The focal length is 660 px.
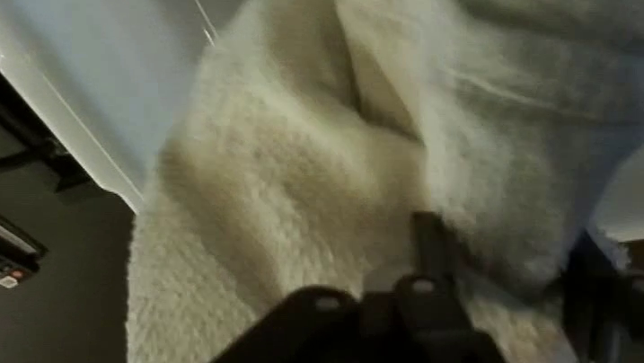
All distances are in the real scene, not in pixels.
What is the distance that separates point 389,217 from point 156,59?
0.768ft

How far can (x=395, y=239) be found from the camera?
0.508ft

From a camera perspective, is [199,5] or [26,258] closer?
[199,5]

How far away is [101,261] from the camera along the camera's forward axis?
0.57 metres

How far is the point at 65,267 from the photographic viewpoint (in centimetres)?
58.2

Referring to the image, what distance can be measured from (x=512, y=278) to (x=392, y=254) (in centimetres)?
2.8

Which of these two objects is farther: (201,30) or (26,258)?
(26,258)

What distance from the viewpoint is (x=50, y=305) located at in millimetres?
633

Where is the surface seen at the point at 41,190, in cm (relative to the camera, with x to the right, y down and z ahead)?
(-20.5, 0.6, 50.4)

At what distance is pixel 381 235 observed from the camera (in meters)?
0.15

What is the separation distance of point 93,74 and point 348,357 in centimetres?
23.9

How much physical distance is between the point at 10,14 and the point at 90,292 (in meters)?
0.39

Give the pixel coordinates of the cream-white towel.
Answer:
[301, 180]

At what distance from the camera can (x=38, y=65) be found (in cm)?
28.3

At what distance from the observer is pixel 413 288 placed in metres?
0.12

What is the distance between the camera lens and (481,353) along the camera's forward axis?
95 millimetres

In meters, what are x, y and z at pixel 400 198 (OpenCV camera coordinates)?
(0.019, 0.004, 0.156)
